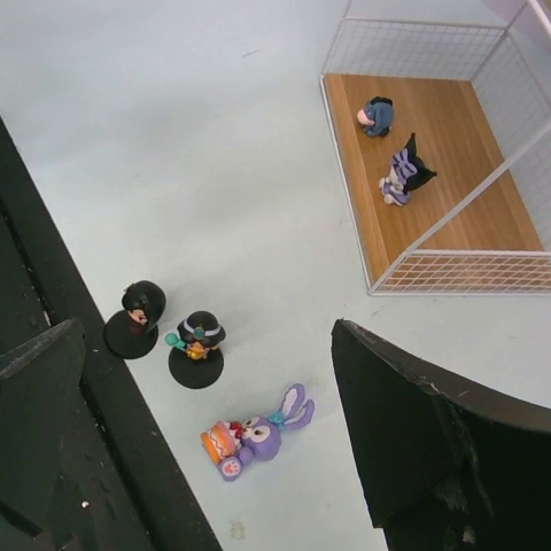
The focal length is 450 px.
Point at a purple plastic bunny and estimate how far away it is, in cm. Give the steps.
Position in the image: (260, 436)
Edge pixels: (219, 470), (311, 400)
Apparent size = √((311 - 219)² + (470 - 400)²) = 116 px
Actual size ≈ 8.5 cm
Depth = focal length × actual size / apparent size = 450 × 8.5 / 116 = 33.0 cm
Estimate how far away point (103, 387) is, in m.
0.375
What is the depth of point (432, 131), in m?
0.514
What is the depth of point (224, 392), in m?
0.375
